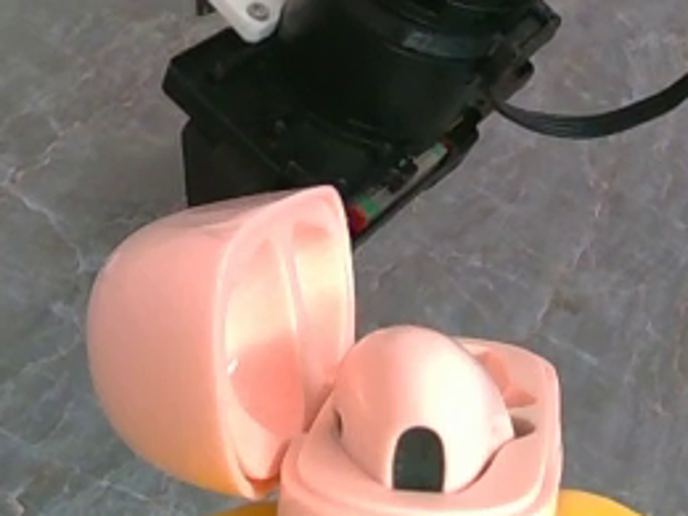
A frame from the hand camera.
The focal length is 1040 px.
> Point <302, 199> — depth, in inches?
3.5 in, roughly.
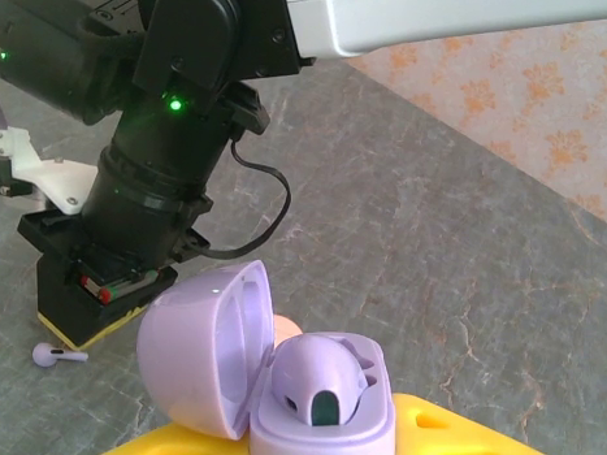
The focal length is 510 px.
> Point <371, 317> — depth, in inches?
16.9 in, roughly.
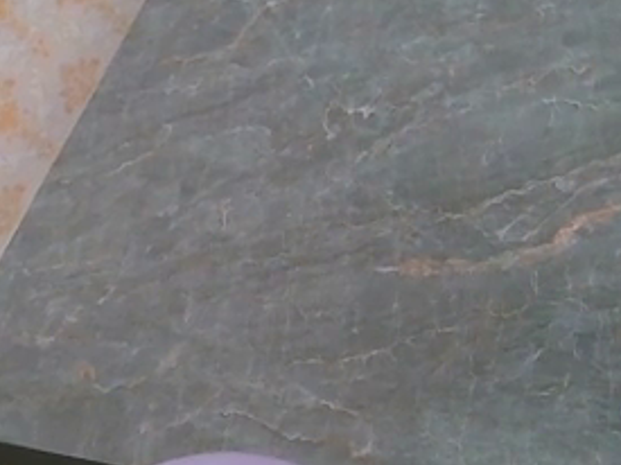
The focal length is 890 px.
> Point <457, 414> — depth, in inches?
16.3 in, roughly.
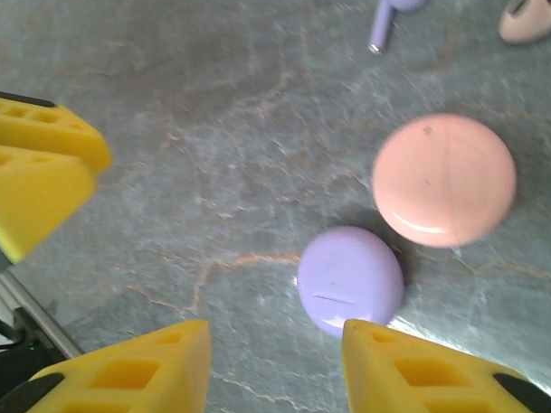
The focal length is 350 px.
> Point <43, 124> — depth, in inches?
5.7 in, roughly.
